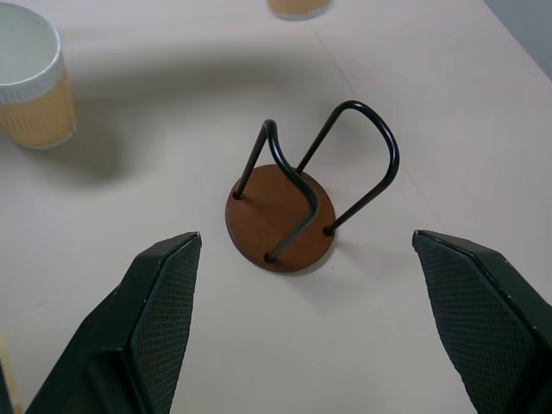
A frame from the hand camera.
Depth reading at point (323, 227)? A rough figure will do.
0.32 meters

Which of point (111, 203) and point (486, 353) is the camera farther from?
point (111, 203)

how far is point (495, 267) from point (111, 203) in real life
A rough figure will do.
0.28 meters

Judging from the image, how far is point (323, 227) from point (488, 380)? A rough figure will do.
0.25 meters

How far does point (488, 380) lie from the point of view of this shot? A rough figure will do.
0.07 meters

